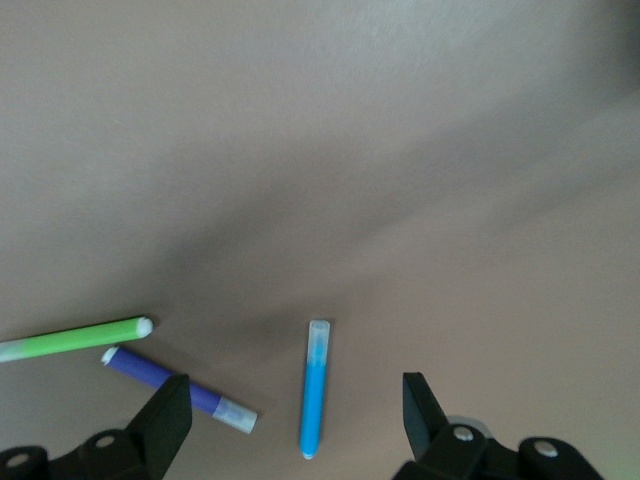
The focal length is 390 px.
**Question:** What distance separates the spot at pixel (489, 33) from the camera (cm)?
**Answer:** 23.2 cm

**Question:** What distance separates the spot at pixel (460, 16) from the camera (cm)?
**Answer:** 22.9 cm

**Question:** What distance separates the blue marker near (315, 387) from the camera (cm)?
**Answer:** 31.1 cm

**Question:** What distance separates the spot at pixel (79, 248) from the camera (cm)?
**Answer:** 27.8 cm

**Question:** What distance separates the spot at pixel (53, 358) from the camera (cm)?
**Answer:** 31.1 cm

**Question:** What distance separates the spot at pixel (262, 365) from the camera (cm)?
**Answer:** 31.6 cm

